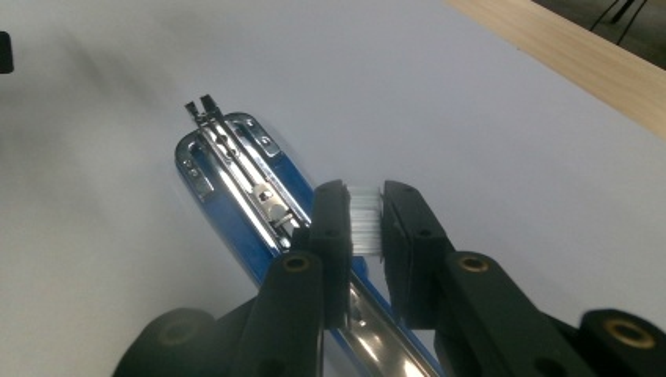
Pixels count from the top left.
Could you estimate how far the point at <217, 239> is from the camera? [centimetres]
I'd estimate 19 centimetres.
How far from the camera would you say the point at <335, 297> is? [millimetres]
Somewhere near 75 millimetres.
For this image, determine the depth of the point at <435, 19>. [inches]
It's roughly 11 inches from the lens.
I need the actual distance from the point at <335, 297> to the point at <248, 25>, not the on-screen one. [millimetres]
roughly 279 millimetres
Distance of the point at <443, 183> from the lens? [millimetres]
About 205 millimetres from the camera.
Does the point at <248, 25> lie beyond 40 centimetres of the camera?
nope
